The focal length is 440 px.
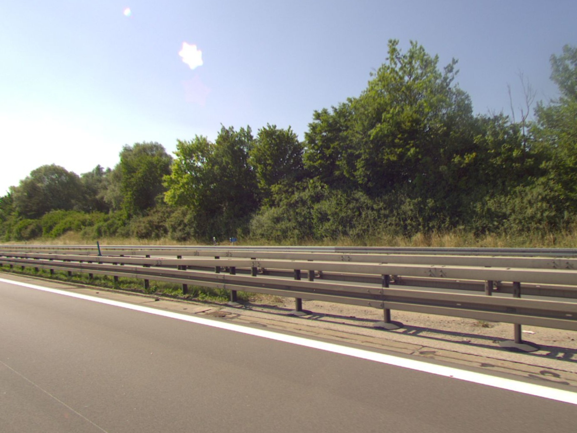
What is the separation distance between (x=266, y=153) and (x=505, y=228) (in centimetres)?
2153

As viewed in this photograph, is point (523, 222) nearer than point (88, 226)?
Yes

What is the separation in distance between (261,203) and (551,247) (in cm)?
2934

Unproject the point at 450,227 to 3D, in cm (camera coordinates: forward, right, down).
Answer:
(2480, 950, 63)

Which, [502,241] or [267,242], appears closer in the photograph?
[502,241]

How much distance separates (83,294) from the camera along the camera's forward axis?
44.3ft

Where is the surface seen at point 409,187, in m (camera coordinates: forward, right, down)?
(28.40, 8.00, -1.88)

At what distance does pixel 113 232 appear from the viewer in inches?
2383

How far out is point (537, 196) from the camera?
21.9 meters

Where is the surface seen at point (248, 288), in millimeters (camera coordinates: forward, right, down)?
(8727, -796, 1401)

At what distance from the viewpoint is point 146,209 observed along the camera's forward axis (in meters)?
59.6

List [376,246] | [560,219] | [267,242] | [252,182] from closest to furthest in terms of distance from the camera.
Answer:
[560,219], [376,246], [267,242], [252,182]

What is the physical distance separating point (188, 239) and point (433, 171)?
27.4 metres

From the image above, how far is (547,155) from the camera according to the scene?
22668 mm

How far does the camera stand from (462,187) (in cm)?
2608

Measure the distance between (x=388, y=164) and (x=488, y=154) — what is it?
607 cm

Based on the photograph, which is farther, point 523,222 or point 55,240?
point 55,240

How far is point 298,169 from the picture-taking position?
36845 mm

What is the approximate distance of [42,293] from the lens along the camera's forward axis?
1374cm

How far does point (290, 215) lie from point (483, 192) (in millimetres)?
14302

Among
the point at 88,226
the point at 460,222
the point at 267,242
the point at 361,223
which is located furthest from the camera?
the point at 88,226

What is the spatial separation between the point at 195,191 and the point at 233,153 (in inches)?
319

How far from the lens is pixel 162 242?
49.0 m
